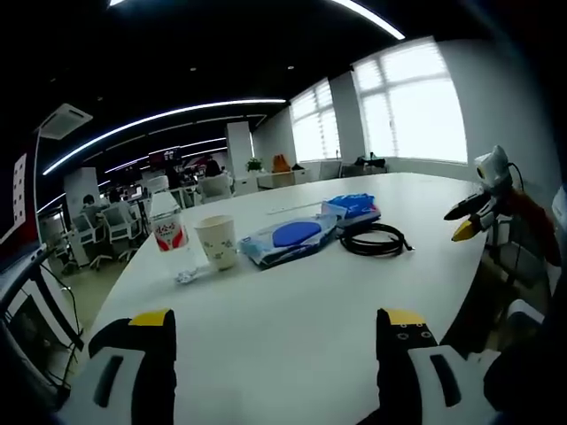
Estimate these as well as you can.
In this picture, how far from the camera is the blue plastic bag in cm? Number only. 42.3
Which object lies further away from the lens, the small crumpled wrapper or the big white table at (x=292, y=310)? small crumpled wrapper
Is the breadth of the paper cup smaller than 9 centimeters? Yes
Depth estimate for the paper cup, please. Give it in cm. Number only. 29.4
